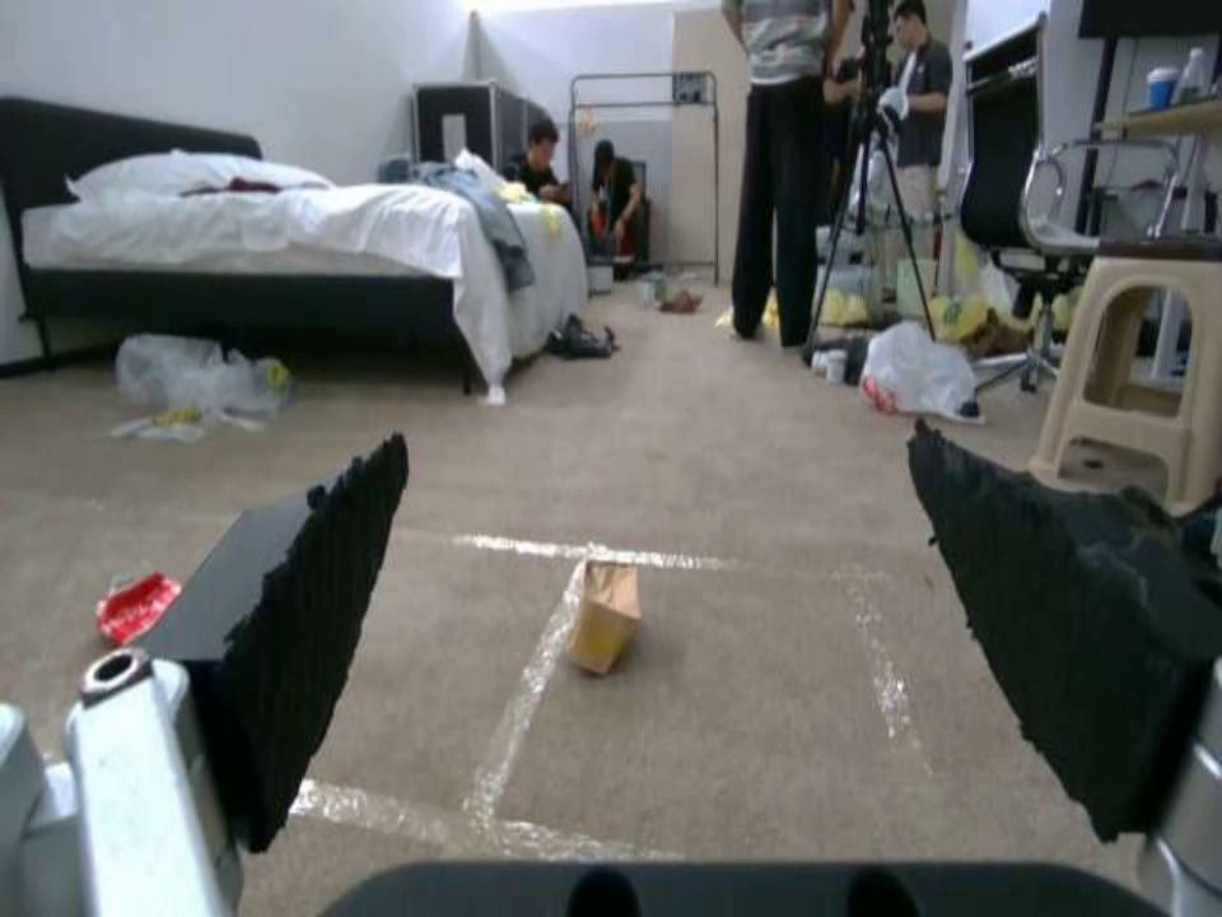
width of the brown paper bag ... 0.09 m
